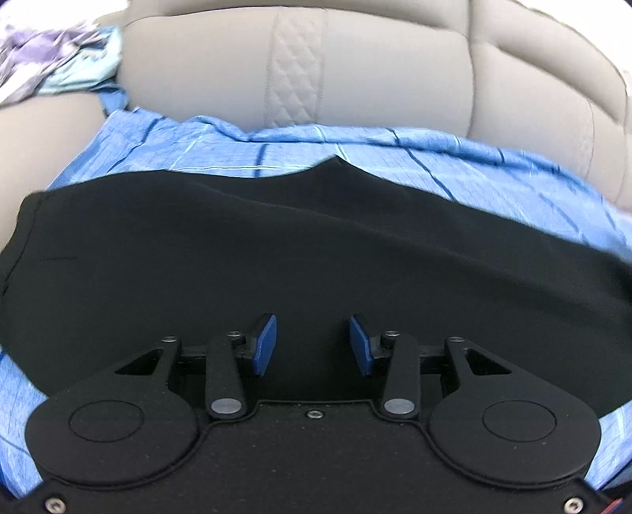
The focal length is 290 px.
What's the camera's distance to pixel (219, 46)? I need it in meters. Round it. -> 0.38
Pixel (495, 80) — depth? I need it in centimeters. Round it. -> 43
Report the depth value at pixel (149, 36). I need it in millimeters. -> 371
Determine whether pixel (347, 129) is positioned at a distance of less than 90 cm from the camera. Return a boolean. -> true
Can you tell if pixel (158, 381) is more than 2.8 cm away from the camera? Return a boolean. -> true
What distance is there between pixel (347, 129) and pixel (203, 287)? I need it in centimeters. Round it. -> 35
